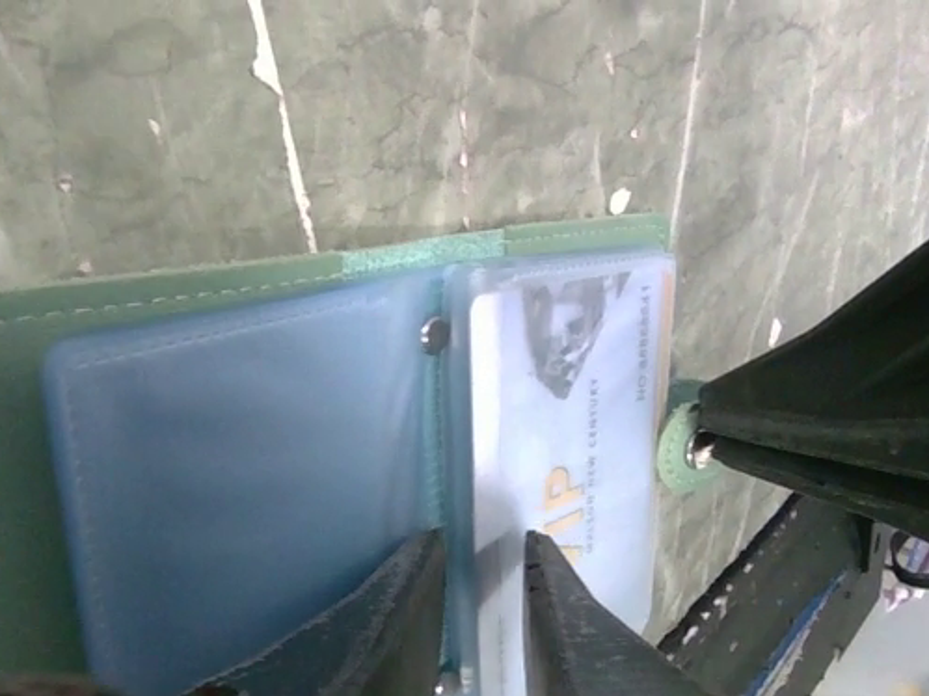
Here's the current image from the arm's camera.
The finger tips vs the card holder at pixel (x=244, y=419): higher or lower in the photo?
lower

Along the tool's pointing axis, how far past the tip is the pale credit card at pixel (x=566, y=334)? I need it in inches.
around 1.2 in

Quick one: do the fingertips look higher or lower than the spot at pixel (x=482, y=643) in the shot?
higher

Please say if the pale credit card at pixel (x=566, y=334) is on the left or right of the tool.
right

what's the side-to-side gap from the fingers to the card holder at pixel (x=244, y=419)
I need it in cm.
3.1 cm to the left

